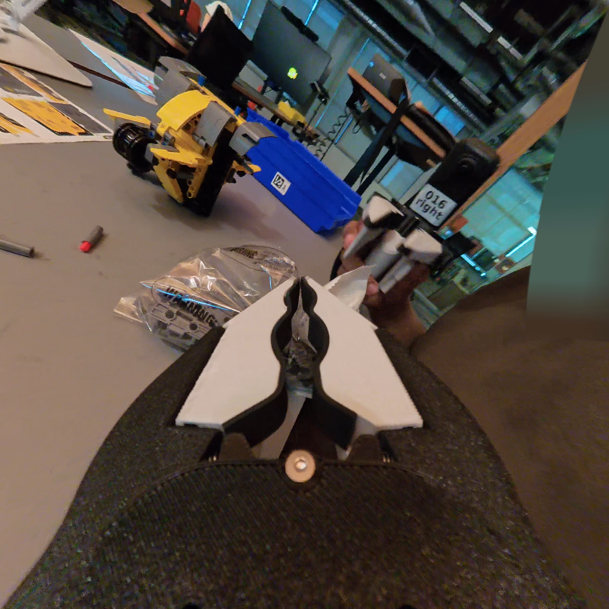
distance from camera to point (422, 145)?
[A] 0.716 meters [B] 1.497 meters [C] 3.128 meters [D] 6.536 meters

B

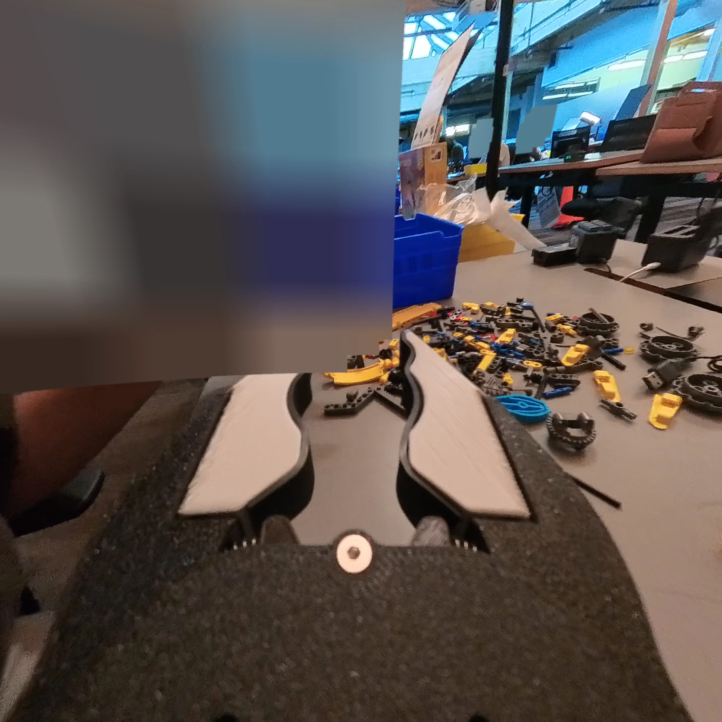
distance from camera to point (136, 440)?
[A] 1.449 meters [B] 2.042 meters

A

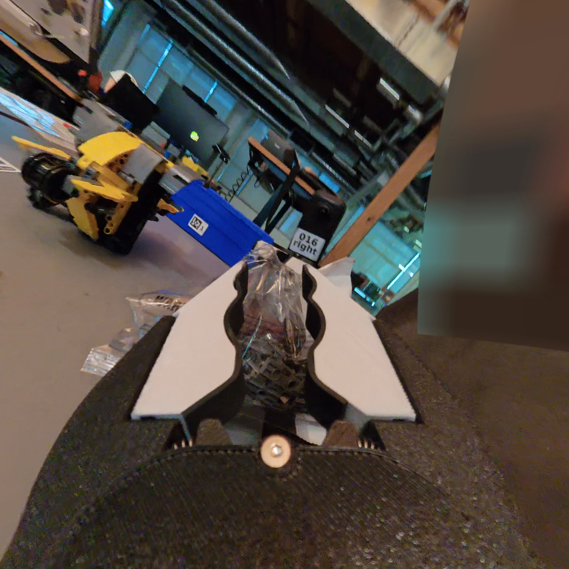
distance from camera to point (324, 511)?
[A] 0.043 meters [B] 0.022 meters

A

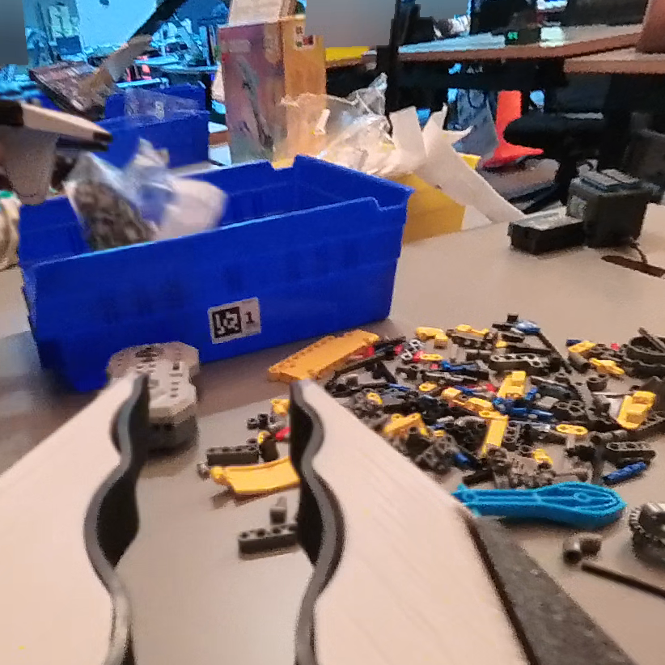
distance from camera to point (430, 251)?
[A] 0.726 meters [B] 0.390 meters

A

